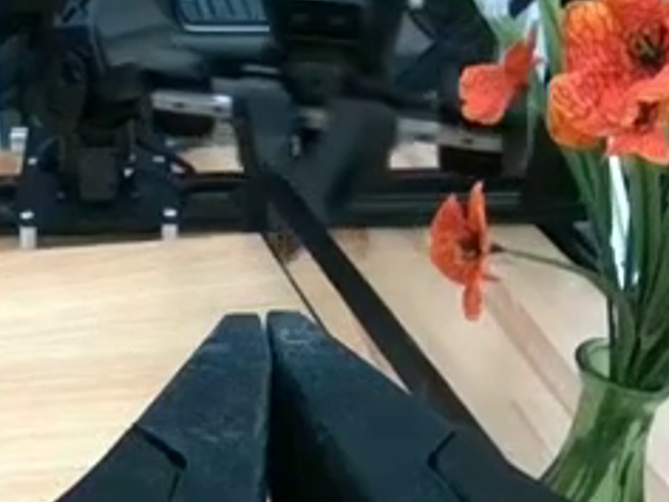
<question>Could you estimate how far the spot at pixel [92, 336] is from the camera?</question>
<answer>About 12.2 inches from the camera.</answer>
<question>Is the camera closer to the spot at pixel [426, 120] than to the spot at pixel [128, 477]? (yes/no)</question>
<answer>No</answer>
<question>Which of these two is further from the camera: the spot at pixel [301, 293], the spot at pixel [500, 151]?</question>
<answer>I think the spot at pixel [500, 151].</answer>
<question>Could you figure out which of the spot at pixel [162, 458] and the spot at pixel [1, 7] is farther away?</question>
<answer>The spot at pixel [1, 7] is deeper.</answer>
<question>The spot at pixel [92, 336] is how far from the spot at pixel [128, 477]?</question>
<answer>Somewhere around 10.0 inches.</answer>
<question>Please estimate how far the spot at pixel [162, 458] lies from the spot at pixel [301, 293].</question>
<answer>roughly 11.1 inches</answer>
